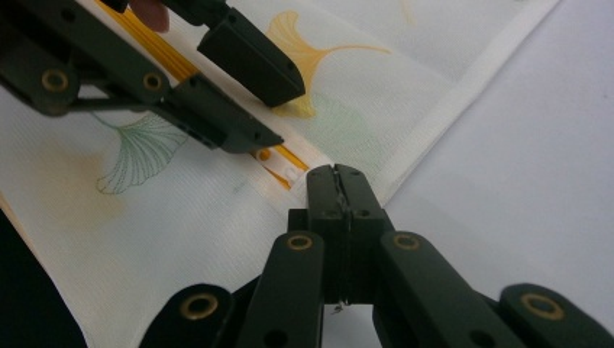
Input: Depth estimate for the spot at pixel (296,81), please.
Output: 121 mm
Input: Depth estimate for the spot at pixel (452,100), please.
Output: 129 mm
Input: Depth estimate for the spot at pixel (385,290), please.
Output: 66 mm
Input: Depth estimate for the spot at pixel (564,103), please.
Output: 126 mm
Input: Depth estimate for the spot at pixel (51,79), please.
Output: 74 mm
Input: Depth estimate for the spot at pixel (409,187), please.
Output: 119 mm
